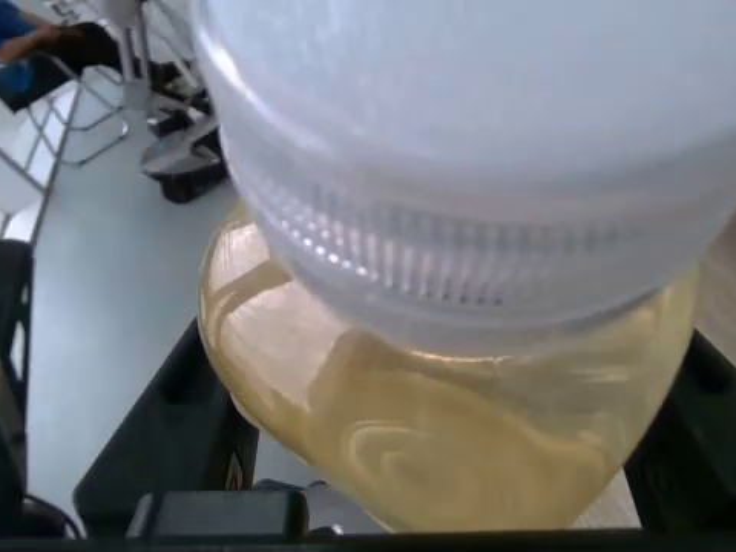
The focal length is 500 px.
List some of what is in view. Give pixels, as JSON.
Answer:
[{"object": "liquid", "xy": [457, 414]}]

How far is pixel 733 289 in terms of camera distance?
0.322m

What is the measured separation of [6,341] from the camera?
0.458m

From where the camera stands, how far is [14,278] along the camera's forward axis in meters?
0.511

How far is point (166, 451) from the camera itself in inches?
2.85
